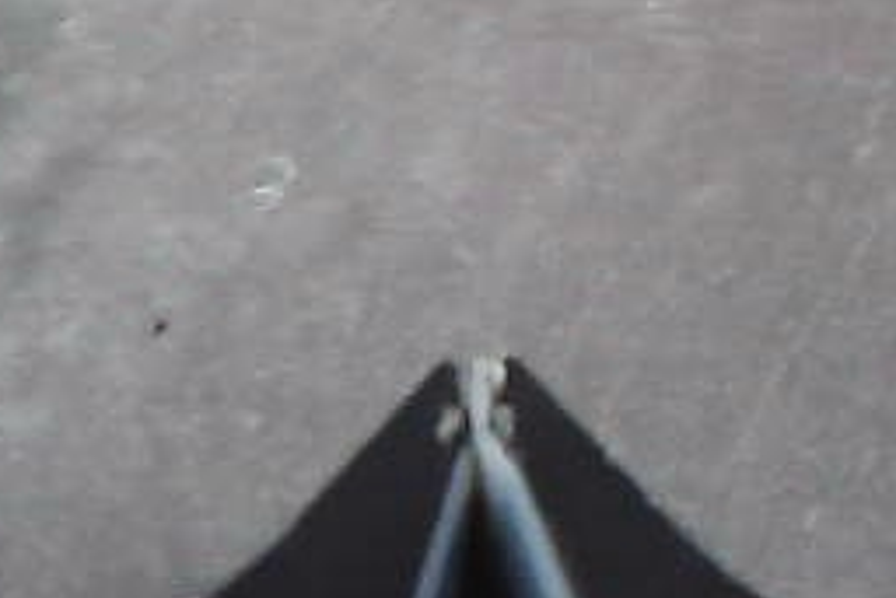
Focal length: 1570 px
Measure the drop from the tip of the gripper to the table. 12.1 cm
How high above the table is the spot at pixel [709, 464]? 0.0 cm
